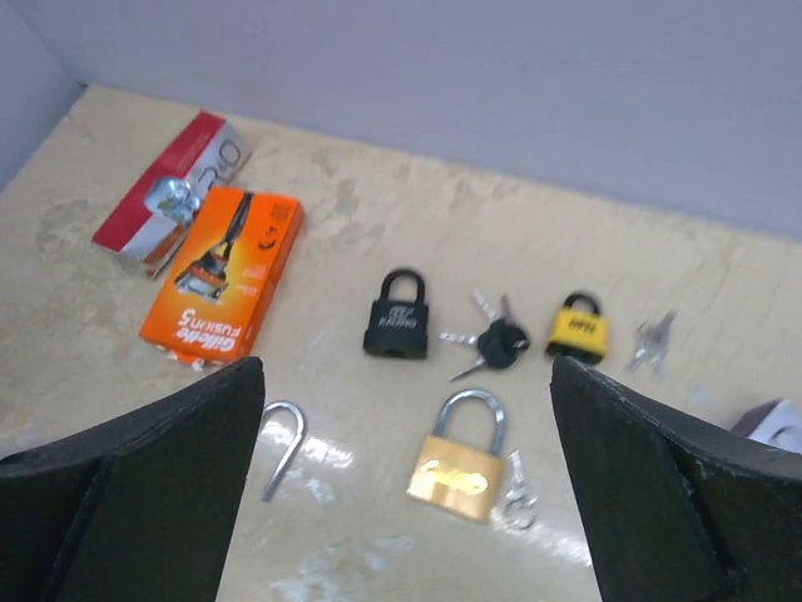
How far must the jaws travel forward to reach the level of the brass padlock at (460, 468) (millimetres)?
About 71 millimetres along the axis.

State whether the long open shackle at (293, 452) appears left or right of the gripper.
Left for the long open shackle at (293, 452).

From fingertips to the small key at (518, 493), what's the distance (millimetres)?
About 290 millimetres straight-line.

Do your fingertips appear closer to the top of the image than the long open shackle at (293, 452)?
Yes.

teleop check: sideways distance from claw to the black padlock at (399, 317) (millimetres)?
Just about 9 millimetres left.

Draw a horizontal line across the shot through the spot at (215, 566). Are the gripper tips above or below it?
The gripper tips appear above the spot at (215, 566) in the shot.

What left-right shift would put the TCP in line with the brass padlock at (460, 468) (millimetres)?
Should be 41 millimetres right.

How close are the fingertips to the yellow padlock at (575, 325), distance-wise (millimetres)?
306 millimetres in a straight line.

